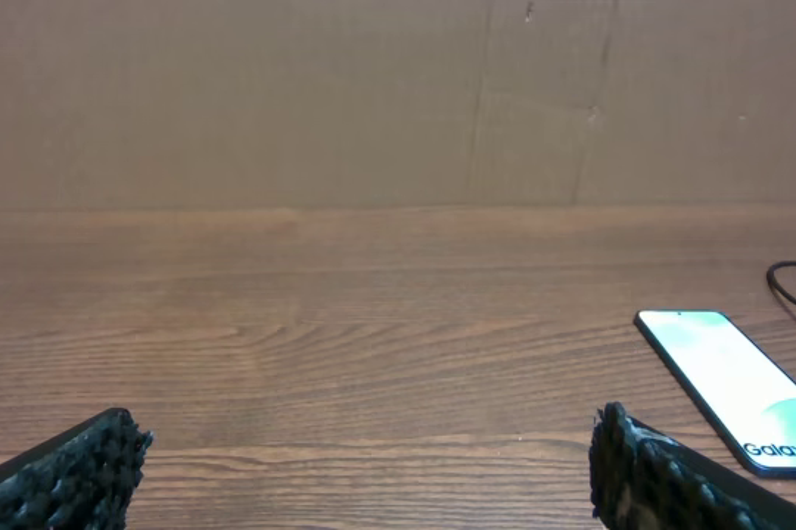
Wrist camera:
how much left or right till im lined up with the phone
Use cm. right 25.6 centimeters
What's the approach distance from the fingertips to the phone? Use cm. approx. 15.2 centimeters
